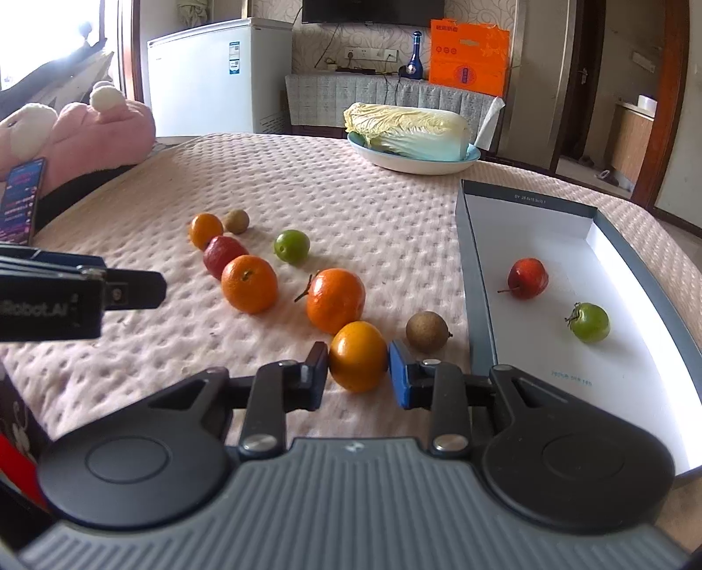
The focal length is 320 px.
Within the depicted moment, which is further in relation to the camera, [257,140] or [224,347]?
[257,140]

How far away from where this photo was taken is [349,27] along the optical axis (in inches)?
66.98

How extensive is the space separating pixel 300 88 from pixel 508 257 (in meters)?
1.788

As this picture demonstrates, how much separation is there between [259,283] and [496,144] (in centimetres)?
208.5

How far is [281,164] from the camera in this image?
1.457 ft

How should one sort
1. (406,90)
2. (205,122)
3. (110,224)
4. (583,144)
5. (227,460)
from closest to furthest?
(227,460) → (110,224) → (406,90) → (205,122) → (583,144)

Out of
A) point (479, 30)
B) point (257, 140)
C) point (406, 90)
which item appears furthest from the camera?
point (406, 90)

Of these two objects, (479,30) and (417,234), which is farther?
(479,30)

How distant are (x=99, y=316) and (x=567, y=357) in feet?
0.815

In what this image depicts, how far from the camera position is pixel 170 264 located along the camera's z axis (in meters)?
0.244

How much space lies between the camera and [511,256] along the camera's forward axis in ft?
0.889

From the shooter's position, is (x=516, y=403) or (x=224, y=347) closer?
(x=516, y=403)

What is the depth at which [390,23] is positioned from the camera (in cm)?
157.7

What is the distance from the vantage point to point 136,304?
4.83 inches

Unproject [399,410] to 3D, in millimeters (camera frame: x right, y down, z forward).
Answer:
(22, 73, 157)

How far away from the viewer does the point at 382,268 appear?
0.840ft

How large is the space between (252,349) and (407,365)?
0.116 m

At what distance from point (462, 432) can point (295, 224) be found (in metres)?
0.270

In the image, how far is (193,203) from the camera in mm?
341

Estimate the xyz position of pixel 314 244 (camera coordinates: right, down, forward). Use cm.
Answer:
(-3.6, -2.2, 28.1)

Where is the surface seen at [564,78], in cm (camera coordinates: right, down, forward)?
(131.9, -120.7, 147.3)

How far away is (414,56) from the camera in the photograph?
5.306 ft

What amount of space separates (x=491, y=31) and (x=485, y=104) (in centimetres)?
40.4
